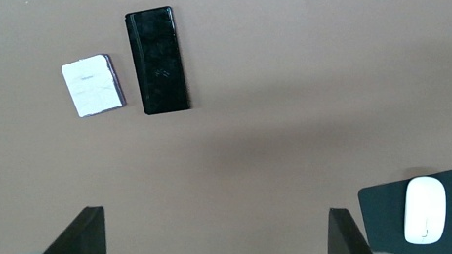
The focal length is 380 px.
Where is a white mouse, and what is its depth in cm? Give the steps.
Position in the image: (426, 196)
Edges: (405, 210), (445, 210)
Size in the image = 445 − 405 = 40 px
True size ≈ 5.8 cm
Depth = focal length × true size / size in the image = 380 × 5.8 / 40 = 55.1 cm
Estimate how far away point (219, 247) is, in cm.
62.1
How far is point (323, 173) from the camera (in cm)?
58.6
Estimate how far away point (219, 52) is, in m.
0.565
